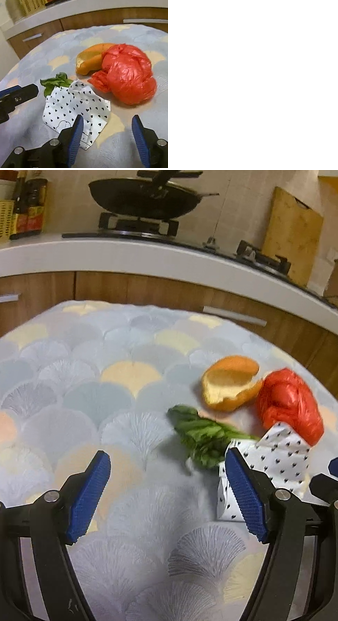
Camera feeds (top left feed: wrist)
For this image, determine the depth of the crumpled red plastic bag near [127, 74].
5.4 inches
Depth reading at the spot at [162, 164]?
1.9 inches
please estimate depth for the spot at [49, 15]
15.4 inches
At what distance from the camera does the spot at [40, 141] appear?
6.3 inches
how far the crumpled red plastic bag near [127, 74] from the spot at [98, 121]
2.5 inches
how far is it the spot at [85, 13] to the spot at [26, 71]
9.8 inches
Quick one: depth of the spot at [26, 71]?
12.0 inches
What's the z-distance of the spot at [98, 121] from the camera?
5.6 inches
